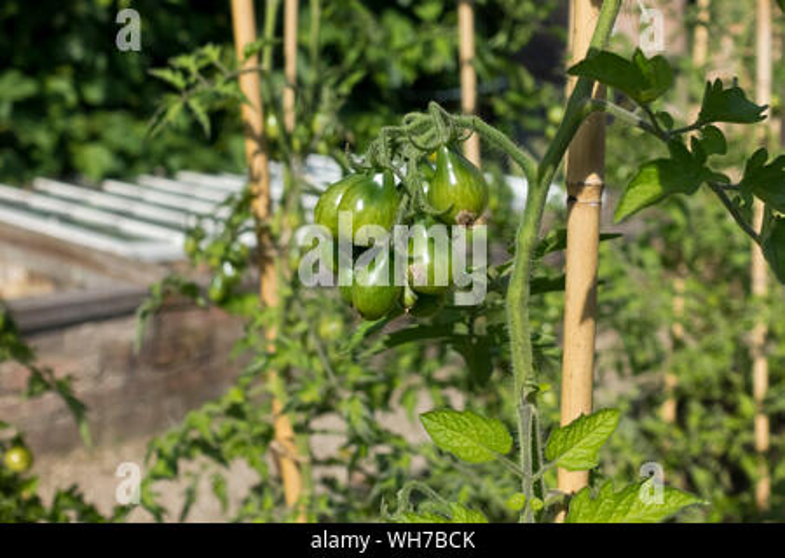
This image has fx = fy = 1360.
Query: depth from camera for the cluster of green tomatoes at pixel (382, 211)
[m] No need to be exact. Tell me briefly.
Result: 0.79 m or so.
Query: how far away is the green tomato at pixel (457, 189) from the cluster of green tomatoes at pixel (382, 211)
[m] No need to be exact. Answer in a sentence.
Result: My estimate is 0.05 m.
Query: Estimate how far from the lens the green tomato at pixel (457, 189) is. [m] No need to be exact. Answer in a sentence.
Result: The green tomato at pixel (457, 189) sits about 0.79 m away.
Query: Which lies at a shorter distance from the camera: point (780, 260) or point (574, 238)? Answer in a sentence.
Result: The nearer one is point (780, 260).
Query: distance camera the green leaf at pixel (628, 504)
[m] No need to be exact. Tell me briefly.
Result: Around 0.78 m.
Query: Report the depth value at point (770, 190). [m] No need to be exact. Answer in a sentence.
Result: The depth is 0.76 m.
